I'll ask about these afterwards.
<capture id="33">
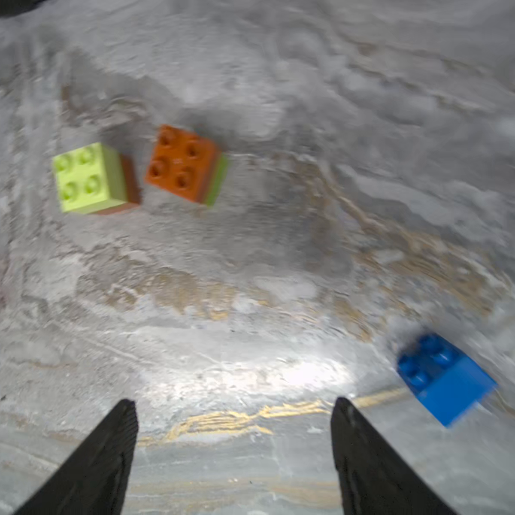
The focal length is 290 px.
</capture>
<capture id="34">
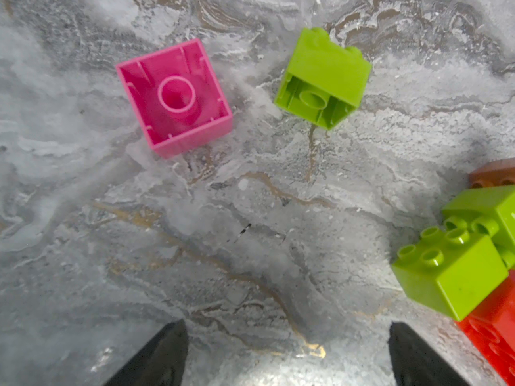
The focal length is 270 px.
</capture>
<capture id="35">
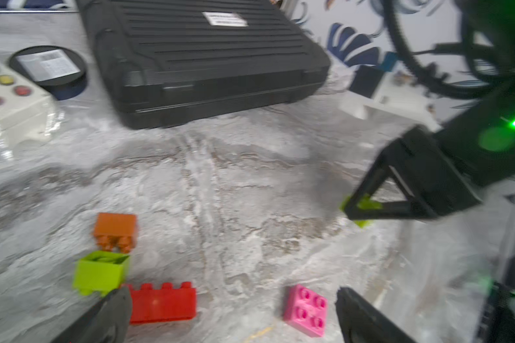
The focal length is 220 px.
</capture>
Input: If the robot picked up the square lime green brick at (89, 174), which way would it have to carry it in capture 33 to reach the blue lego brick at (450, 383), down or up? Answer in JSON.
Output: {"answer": "down"}
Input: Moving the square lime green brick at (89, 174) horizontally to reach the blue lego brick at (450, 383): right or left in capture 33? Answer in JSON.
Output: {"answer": "right"}
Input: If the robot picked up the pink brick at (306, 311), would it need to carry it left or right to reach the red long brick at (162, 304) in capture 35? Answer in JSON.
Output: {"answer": "left"}
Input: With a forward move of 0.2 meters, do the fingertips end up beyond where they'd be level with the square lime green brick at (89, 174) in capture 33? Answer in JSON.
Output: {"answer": true}
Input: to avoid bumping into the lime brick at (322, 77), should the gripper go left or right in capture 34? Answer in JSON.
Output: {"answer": "left"}
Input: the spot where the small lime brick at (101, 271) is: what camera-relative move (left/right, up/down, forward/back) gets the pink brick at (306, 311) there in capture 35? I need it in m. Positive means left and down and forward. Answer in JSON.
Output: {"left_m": 0.170, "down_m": -0.049, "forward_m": -0.036}
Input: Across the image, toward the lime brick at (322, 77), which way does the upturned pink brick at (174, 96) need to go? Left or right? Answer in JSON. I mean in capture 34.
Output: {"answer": "right"}
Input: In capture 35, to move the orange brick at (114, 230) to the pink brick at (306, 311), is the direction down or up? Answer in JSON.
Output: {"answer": "down"}
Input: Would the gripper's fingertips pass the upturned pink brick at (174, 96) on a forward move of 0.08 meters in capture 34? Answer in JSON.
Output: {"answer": true}
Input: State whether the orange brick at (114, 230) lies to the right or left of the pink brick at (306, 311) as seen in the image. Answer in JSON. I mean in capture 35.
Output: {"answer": "left"}
